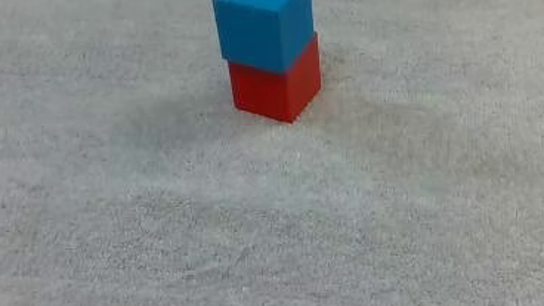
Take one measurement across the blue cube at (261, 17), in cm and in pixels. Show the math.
True span ≈ 5.6 cm
Edges: (215, 9), (313, 26)
Span in pixels = √((313 − 215)² + (26 − 9)²) = 99 px
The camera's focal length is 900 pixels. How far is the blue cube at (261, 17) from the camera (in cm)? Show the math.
Distance from the camera = focal length × true span ÷ span in pixels = 900 × 5.6 ÷ 99 = 50.9 cm
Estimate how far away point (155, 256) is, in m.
0.447
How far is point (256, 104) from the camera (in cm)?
51.9
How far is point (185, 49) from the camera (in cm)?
57.9
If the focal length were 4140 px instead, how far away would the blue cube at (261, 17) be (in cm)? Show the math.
Distance from the camera = focal length × true span ÷ span in pixels = 4140 × 5.6 ÷ 99 = 234.2 cm
